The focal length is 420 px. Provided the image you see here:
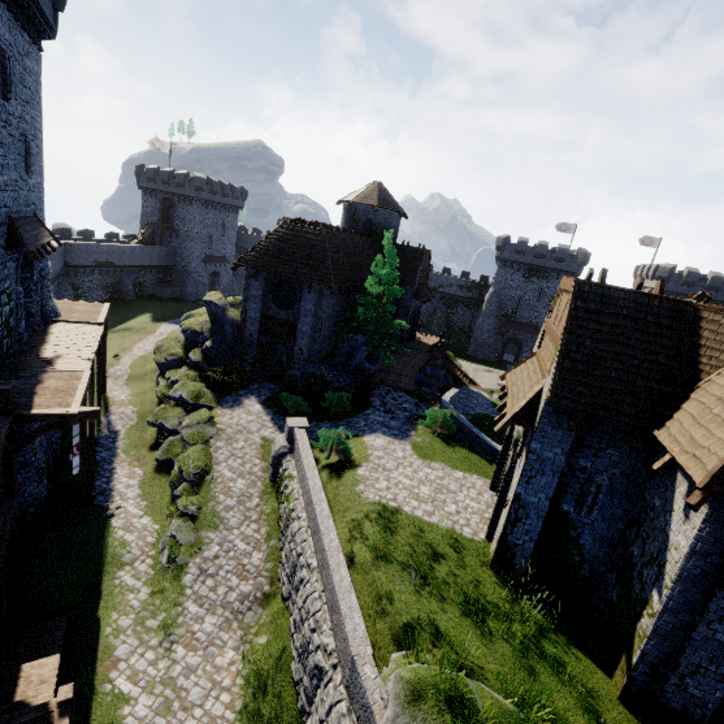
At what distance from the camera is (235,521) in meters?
17.9

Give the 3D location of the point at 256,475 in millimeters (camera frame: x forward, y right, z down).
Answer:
(20419, -5149, 5498)

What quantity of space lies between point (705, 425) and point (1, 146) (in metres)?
23.9

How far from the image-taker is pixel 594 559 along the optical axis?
480 inches

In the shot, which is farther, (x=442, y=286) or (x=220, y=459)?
(x=442, y=286)

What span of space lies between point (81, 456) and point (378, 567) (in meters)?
14.2

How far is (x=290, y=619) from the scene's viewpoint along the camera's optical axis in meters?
13.5

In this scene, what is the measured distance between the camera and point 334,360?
88.0 feet

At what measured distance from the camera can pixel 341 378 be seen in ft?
87.1

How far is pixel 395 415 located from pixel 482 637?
44.7ft

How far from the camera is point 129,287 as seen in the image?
54.1 meters

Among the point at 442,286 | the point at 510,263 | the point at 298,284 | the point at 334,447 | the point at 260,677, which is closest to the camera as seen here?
the point at 260,677

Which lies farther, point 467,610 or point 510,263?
point 510,263

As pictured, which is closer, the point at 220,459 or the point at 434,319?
the point at 220,459

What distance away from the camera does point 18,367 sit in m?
17.1

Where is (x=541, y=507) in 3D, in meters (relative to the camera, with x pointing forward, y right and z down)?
(12.16, 5.24, 4.24)

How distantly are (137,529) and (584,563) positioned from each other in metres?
17.0

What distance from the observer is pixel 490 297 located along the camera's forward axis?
57.9m

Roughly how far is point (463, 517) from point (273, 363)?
1895cm

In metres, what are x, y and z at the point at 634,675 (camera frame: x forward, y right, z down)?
(9.45, 6.19, 7.09)

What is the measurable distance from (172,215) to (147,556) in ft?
199

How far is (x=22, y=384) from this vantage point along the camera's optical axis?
614 inches

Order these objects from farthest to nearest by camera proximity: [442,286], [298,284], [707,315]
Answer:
[442,286]
[298,284]
[707,315]
